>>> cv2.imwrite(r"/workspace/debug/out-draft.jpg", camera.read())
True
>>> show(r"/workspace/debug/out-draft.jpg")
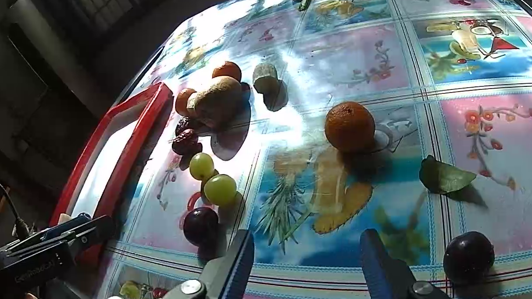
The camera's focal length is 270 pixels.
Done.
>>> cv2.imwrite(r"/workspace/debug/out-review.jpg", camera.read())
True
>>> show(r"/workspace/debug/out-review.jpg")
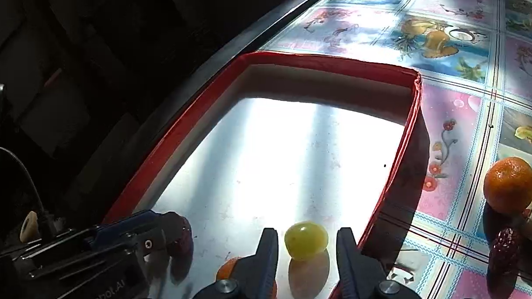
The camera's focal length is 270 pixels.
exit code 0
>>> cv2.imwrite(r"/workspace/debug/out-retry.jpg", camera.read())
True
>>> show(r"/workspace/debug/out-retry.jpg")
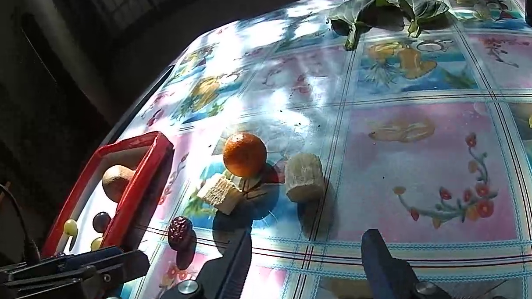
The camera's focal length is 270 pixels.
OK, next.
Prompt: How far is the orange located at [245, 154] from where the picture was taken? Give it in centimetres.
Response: 21.0 cm

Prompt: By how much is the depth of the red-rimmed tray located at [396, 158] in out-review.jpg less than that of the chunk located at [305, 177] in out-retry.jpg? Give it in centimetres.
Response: 2.4 cm

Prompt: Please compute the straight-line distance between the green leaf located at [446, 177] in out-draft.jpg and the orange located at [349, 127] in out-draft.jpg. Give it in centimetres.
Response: 7.3 cm

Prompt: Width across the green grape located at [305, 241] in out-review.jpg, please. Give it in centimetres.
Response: 2.5 cm

